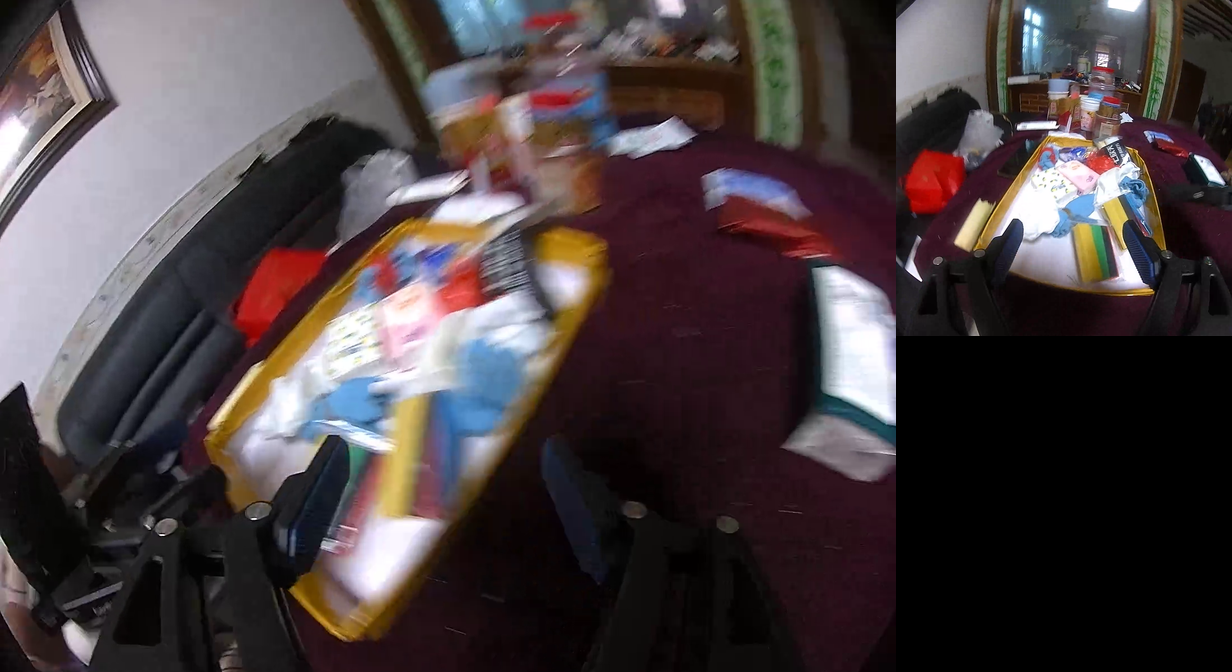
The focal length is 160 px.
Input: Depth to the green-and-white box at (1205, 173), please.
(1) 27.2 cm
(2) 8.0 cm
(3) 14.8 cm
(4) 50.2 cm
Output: (1)
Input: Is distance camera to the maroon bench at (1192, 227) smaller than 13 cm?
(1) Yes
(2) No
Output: (2)
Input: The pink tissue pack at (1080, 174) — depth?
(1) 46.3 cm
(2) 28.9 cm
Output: (2)
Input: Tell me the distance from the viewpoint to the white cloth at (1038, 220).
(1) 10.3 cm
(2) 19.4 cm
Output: (2)
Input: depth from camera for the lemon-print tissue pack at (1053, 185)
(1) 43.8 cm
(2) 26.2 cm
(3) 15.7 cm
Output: (2)
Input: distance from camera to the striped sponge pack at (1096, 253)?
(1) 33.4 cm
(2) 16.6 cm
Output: (2)
